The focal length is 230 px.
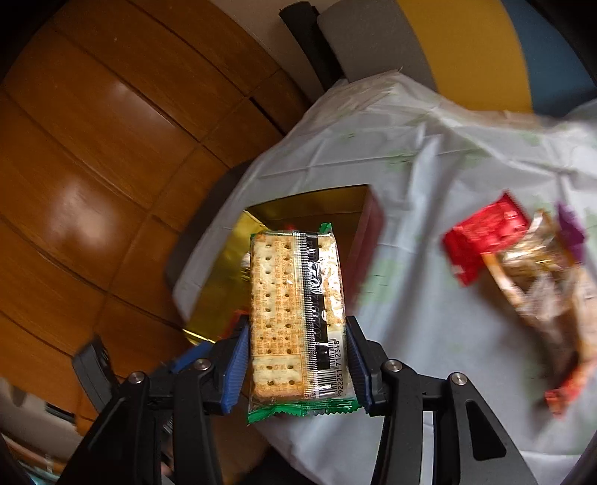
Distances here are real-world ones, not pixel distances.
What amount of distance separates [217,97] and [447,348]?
1231mm

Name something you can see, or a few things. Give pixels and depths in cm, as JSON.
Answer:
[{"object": "cracker packet", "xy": [294, 317], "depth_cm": 10.4}, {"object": "tray", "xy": [223, 294], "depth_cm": 41.6}]

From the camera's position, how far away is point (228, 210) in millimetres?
631

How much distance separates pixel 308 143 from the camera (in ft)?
1.693

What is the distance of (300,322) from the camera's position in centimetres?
10.3

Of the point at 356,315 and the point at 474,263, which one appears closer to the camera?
the point at 474,263

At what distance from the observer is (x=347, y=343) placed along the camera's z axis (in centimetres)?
9.9

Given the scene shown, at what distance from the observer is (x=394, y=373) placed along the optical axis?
7.0cm

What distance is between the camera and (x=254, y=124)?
1.032 m

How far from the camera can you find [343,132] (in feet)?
1.486

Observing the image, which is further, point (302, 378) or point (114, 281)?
point (114, 281)

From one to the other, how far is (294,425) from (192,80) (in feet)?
4.139

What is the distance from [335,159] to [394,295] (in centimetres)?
30.7

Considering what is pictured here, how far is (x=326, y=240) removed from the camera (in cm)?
11.7

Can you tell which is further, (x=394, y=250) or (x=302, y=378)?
(x=394, y=250)

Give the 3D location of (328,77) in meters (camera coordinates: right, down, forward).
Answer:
(0.150, -0.864, 0.816)

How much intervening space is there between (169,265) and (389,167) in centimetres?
79.7

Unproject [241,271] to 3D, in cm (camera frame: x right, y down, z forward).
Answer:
(-10.5, 2.0, 43.0)
